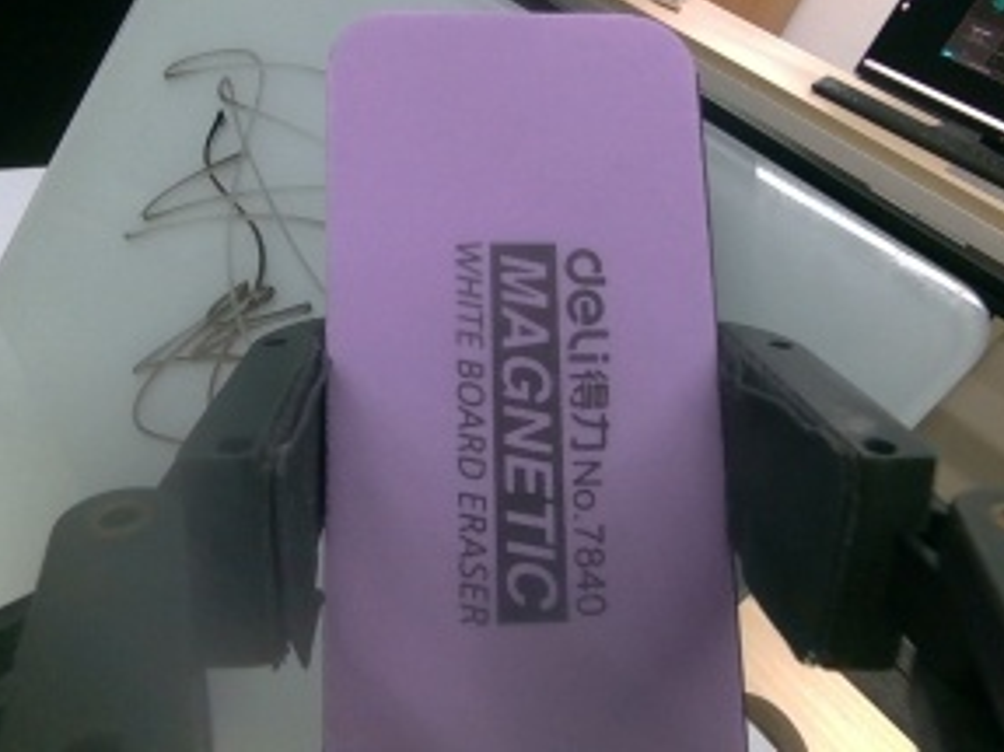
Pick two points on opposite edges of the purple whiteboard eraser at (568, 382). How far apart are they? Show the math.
Physical size ≈ 4.6 cm
Endpoints: (330, 382), (715, 382)
Apparent size = 715 - 330 = 385 px
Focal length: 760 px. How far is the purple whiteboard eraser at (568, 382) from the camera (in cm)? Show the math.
Depth = focal length * physical size / apparent size = 760 * 4.6 / 385 = 9.1 cm
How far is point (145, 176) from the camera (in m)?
0.200
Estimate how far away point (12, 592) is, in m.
0.213
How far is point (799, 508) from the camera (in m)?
0.077
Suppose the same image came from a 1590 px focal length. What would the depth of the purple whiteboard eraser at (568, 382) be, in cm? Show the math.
Depth = focal length * physical size / apparent size = 1590 * 4.6 / 385 = 19.0 cm
